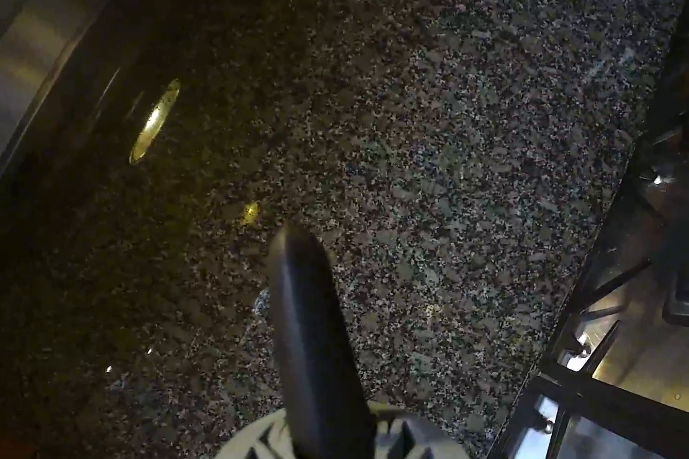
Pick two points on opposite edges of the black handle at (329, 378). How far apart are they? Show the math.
Real size ~ 1.8 cm
Edges: (281, 393), (357, 371)
Size in the image = sqrt((357 - 281)**2 + (393 - 371)**2) = 79 px
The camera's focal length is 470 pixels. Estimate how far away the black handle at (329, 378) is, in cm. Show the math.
Depth = focal length * real size / size in the image = 470 * 1.8 / 79 = 10.7 cm
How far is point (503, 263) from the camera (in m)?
0.539
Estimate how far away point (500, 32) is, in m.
0.547
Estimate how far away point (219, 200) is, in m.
0.513
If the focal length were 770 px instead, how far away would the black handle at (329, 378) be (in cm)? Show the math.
Depth = focal length * real size / size in the image = 770 * 1.8 / 79 = 17.5 cm
